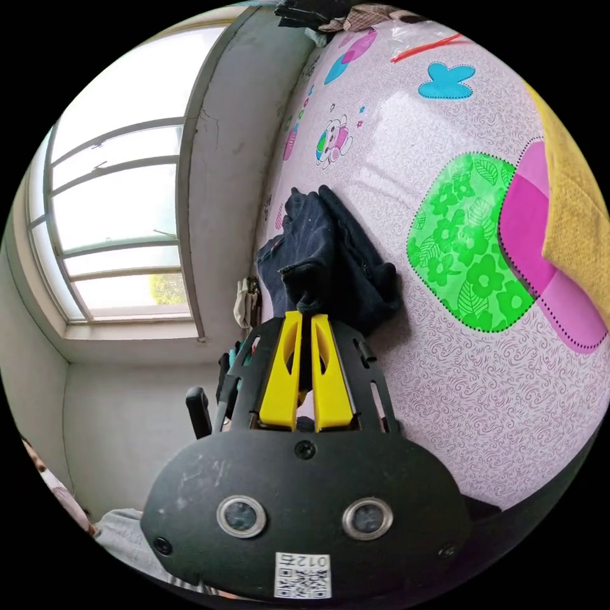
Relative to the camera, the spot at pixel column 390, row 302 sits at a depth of 0.181m.
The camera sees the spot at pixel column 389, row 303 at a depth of 0.180m.
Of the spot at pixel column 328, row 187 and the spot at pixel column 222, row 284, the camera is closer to the spot at pixel column 328, row 187.
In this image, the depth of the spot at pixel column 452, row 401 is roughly 0.122m.
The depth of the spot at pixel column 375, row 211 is 0.208m.
